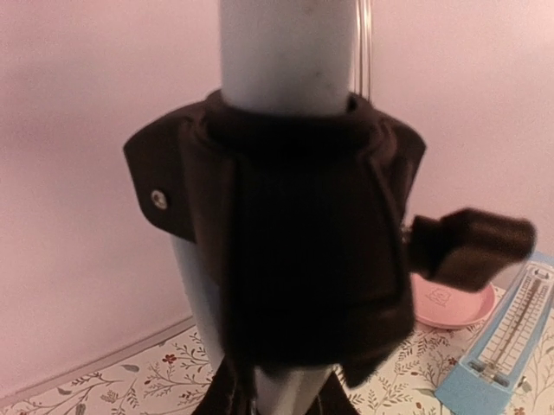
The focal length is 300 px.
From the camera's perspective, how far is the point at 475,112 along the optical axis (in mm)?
448

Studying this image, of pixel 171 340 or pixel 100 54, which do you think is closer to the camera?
pixel 100 54

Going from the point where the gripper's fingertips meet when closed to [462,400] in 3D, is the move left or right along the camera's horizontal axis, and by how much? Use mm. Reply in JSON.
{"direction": "right", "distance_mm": 216}

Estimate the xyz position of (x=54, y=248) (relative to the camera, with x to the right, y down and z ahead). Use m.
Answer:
(-0.266, 0.054, 0.286)

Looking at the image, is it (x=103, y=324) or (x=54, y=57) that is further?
(x=103, y=324)

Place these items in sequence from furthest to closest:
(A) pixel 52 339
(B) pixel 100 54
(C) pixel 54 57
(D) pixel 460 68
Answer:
(D) pixel 460 68, (A) pixel 52 339, (B) pixel 100 54, (C) pixel 54 57

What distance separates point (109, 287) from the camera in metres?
0.35

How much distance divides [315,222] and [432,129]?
597 millimetres

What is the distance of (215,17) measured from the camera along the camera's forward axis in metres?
0.36

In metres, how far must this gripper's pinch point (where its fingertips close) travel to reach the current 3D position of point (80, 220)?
0.32

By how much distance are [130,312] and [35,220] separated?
0.19m

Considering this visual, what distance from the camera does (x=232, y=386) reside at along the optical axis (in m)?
0.06

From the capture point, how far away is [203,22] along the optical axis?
346 mm

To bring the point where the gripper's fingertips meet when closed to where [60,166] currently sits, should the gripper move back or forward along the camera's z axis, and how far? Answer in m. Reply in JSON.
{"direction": "forward", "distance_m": 0.180}

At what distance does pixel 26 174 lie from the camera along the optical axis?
0.812 ft

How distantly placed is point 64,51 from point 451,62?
2.035 feet

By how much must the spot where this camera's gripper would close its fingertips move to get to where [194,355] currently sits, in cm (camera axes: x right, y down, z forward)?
(-11.1, 15.9, 26.8)

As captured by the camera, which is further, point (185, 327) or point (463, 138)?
point (463, 138)

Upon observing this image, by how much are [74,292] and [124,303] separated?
0.248ft

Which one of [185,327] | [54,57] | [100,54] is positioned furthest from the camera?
[185,327]

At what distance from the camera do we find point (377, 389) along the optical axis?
0.979 ft

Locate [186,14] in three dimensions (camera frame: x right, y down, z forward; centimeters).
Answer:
(-11.6, -25.1, 32.5)

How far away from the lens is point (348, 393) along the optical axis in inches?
11.78

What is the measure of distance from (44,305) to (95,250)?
4.23 inches

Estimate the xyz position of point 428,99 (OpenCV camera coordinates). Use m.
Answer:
(0.310, -0.209, 0.515)

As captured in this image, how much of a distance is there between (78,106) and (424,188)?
2.051ft

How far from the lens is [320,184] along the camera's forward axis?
4.6cm
